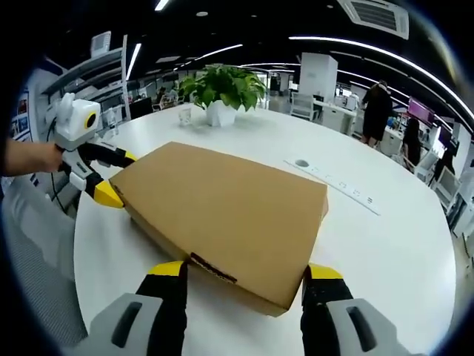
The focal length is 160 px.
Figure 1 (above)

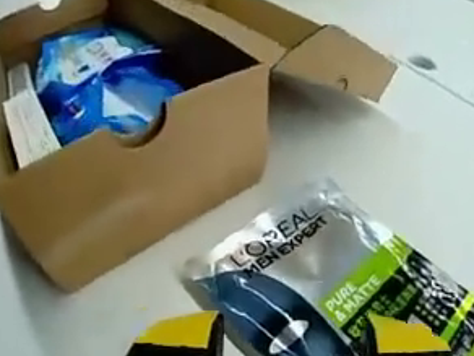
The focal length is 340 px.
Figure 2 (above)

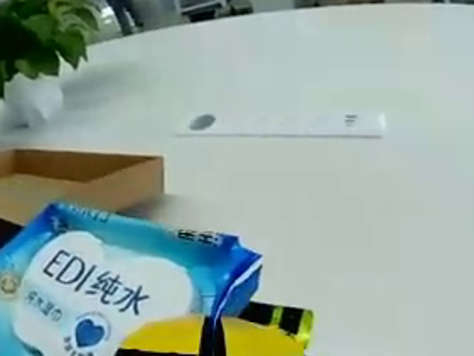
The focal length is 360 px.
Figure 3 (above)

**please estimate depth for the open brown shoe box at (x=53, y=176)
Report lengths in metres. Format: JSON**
{"answer_m": 0.461}

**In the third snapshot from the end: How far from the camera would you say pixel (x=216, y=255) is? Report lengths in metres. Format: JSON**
{"answer_m": 0.104}

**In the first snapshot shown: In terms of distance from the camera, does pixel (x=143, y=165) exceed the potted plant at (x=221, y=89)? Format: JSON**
{"answer": false}

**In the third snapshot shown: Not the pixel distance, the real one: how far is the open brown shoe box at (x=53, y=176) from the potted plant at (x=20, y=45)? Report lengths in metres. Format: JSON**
{"answer_m": 0.336}

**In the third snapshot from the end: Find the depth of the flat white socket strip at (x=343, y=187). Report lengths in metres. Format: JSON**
{"answer_m": 0.335}

